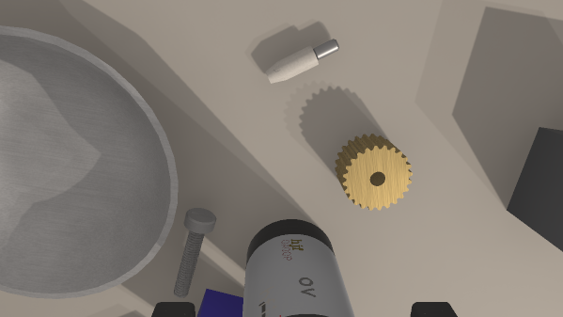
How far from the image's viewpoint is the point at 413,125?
178 mm

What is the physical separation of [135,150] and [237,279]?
0.294 ft

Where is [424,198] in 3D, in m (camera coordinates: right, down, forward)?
(0.075, 0.021, 0.192)

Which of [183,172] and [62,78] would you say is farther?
[183,172]

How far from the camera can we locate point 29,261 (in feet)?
0.56

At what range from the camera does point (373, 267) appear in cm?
20.5

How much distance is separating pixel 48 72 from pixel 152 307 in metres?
0.13

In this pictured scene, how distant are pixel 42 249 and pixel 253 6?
0.15m

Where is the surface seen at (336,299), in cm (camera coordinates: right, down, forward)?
(2.1, 5.4, 14.1)

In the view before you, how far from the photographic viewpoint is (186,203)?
7.32 inches

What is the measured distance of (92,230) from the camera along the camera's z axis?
0.588 ft

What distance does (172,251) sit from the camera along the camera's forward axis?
0.20 metres

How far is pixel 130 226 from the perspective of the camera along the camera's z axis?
6.87 inches

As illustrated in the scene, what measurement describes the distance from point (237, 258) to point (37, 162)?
0.357 feet

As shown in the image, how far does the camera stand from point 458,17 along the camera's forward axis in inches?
6.39

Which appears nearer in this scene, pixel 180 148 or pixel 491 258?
pixel 180 148
